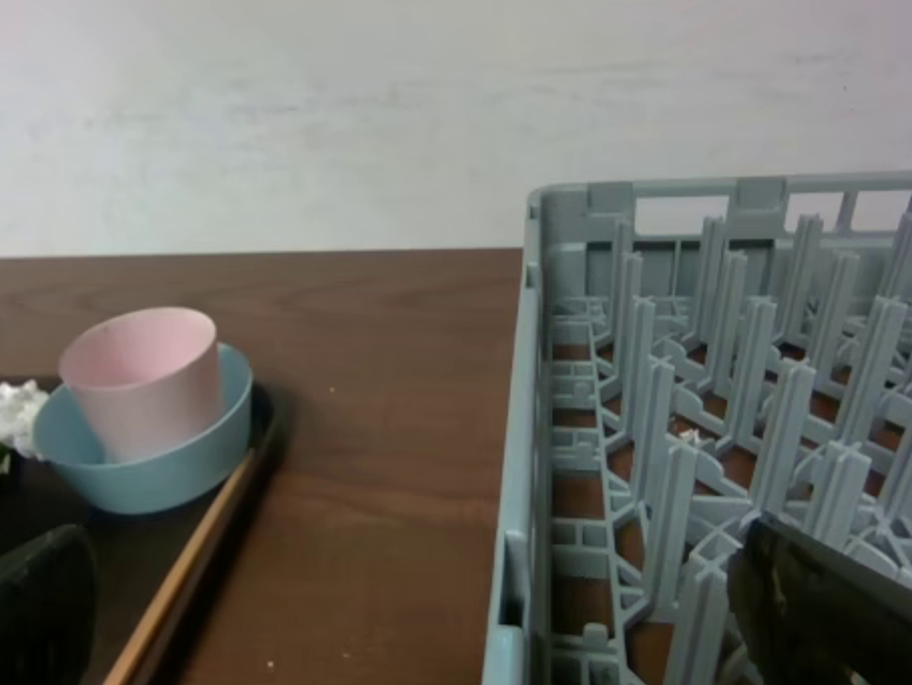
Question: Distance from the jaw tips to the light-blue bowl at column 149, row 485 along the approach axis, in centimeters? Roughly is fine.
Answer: 19 cm

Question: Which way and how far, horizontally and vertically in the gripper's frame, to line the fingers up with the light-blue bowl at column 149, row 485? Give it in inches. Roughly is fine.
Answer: 5 in to the left and 5 in down

